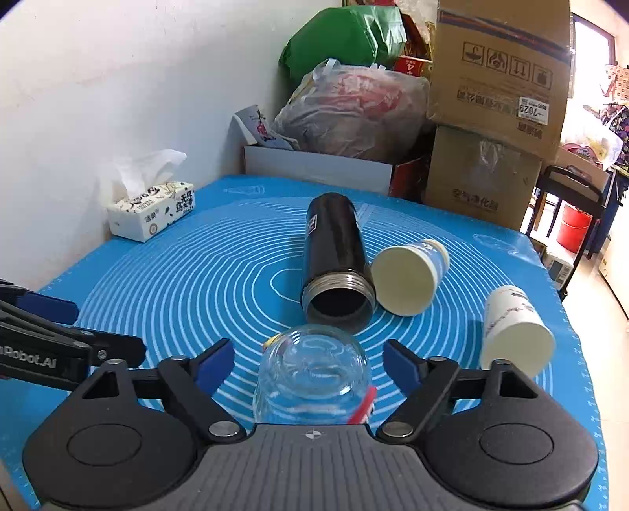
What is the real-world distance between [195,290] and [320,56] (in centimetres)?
67.8

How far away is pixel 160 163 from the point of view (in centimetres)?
39.8

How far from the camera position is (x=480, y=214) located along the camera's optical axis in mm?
556

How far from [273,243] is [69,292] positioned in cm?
29.1

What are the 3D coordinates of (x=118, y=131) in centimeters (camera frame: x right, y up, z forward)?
(-31.8, 23.2, 35.2)

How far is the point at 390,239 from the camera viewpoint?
0.419 meters

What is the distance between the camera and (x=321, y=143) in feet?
1.990

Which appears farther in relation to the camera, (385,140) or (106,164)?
(385,140)

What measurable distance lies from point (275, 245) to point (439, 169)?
41.1 centimetres

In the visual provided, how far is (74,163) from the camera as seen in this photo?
0.979 feet

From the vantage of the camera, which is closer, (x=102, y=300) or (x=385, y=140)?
(x=102, y=300)

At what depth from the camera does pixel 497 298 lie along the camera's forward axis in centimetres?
24.2

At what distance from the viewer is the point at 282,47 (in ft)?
2.182

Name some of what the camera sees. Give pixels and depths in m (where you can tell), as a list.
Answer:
- tissue box [151, 215]: 0.378 m
- clear glass cup [309, 374]
- black thermos [334, 260]: 0.250 m
- blue mat [188, 291]: 0.301 m

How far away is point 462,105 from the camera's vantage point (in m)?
0.402

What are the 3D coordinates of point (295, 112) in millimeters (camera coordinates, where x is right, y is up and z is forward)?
(-49, 399, 636)

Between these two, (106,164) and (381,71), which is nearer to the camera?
(106,164)

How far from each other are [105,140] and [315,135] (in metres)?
0.441
